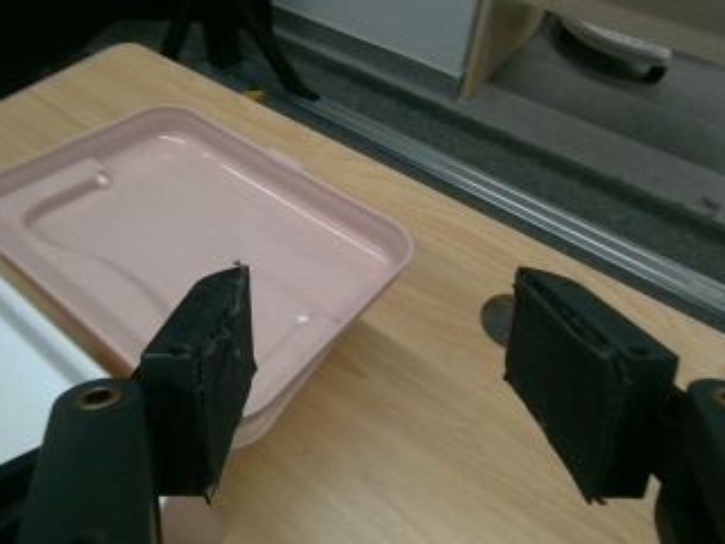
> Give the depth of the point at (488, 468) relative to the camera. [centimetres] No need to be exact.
30
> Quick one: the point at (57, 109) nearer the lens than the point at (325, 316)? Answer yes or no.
no
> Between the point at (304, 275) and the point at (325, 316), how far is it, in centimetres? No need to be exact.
3
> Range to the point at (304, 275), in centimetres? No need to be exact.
27
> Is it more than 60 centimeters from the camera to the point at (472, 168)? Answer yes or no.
yes
